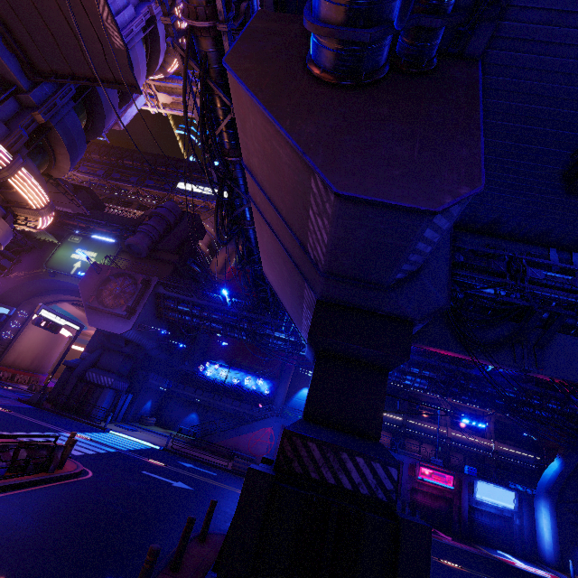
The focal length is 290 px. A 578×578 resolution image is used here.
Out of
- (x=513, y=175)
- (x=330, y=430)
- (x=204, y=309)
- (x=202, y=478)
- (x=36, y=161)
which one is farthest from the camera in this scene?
(x=204, y=309)

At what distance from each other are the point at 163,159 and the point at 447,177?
6812 centimetres

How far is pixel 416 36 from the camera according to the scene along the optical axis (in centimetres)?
601

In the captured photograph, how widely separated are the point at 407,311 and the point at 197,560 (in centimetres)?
880

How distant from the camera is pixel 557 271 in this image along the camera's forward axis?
9859mm

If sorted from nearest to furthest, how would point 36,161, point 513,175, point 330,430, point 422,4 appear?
point 422,4 < point 330,430 < point 513,175 < point 36,161

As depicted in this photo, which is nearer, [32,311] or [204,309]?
[204,309]

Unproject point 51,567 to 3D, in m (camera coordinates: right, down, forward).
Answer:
(-5.00, 5.88, 6.10)

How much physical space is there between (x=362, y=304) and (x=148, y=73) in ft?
66.5

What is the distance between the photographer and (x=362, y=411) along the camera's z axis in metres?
7.99

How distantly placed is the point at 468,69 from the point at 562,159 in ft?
15.0

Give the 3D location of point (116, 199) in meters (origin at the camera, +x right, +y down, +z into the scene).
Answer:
(-40.36, -20.97, 67.44)

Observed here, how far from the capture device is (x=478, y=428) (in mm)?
34312

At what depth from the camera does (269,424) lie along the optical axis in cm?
2891

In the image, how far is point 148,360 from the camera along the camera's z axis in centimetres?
3481

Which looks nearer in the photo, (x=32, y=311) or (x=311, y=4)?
(x=311, y=4)

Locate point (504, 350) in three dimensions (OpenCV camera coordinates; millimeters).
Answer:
(8938, 2567, 11992)

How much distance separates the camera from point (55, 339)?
146 feet

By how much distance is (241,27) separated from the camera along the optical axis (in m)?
11.4

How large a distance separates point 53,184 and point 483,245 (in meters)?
23.1

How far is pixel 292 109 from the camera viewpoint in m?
5.99

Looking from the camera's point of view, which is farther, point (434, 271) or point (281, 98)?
point (434, 271)

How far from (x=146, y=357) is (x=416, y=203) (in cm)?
3626
